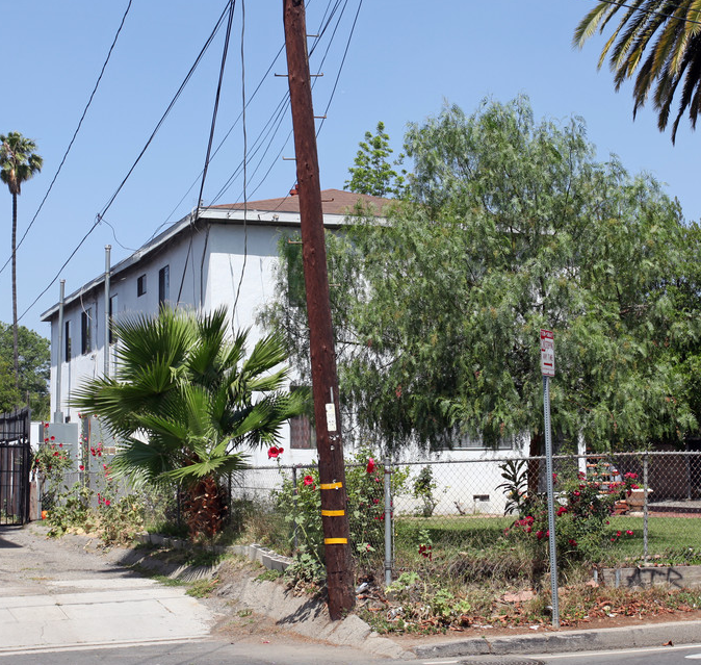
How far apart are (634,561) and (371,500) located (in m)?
3.31

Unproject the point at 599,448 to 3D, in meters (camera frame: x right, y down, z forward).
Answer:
(3.56, 1.65, 12.87)

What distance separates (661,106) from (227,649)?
44.3ft

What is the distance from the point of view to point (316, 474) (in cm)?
1146

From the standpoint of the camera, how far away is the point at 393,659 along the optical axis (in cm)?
843

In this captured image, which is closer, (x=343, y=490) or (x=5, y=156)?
(x=343, y=490)

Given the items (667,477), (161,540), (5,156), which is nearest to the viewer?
(161,540)

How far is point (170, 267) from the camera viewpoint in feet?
77.3

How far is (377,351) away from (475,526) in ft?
10.6

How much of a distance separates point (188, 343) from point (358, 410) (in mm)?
2933

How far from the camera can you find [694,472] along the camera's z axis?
2709 centimetres

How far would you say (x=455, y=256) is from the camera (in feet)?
42.2

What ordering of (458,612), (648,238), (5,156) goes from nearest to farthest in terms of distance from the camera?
(458,612), (648,238), (5,156)

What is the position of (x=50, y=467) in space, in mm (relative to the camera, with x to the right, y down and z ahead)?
(-7271, 3276, 21660)

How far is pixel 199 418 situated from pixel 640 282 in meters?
6.89

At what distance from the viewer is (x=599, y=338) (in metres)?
12.2

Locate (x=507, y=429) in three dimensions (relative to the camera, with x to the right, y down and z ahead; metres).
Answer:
(2.08, 1.28, 11.94)

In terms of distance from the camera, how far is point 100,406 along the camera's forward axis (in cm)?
1356

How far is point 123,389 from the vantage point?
1341 centimetres

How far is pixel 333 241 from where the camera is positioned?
51.3 ft

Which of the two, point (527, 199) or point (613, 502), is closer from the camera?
point (613, 502)

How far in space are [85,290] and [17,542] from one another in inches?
511

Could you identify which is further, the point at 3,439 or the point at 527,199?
the point at 3,439
